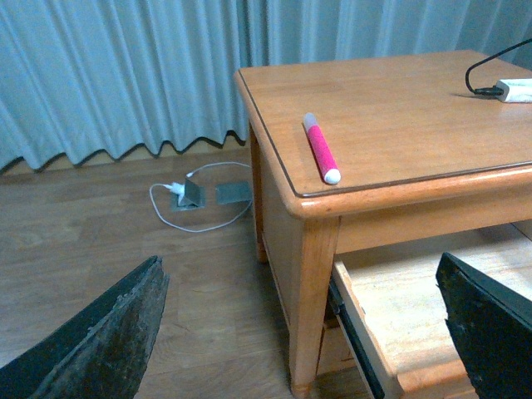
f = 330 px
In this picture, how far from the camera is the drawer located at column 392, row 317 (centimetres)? The camera's distance to the drawer located at column 392, row 317 comes out to 41.9 cm.
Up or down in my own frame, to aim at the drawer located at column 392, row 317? For the fingers to point right at the drawer located at column 392, row 317, the wrist-cam view says move down.
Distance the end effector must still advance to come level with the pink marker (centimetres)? In the pointing direction, the distance still to close between the jaws and the pink marker is 21.0 cm.
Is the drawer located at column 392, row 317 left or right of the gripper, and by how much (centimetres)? To be in line with the drawer located at column 392, row 317, the fingertips should slide 15.3 cm to the right.
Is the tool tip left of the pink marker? yes
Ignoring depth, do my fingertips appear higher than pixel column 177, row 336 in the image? Yes.
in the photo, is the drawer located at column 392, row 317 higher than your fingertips No.
